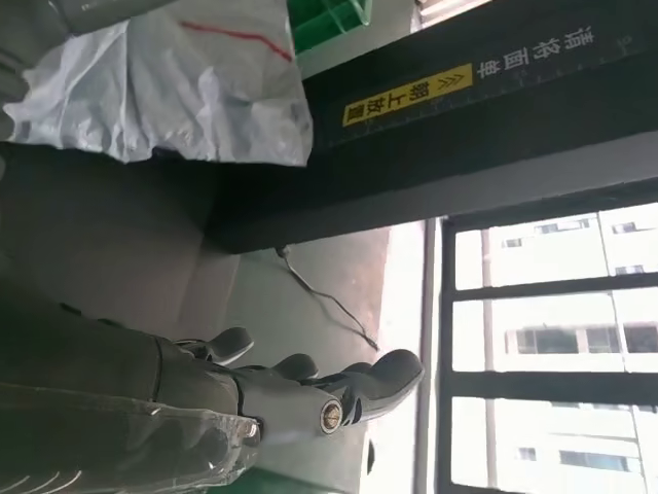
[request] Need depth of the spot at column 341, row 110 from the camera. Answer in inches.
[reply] 12.7 in
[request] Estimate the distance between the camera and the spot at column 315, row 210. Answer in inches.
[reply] 11.4 in
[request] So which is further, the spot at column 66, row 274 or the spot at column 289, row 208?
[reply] the spot at column 289, row 208
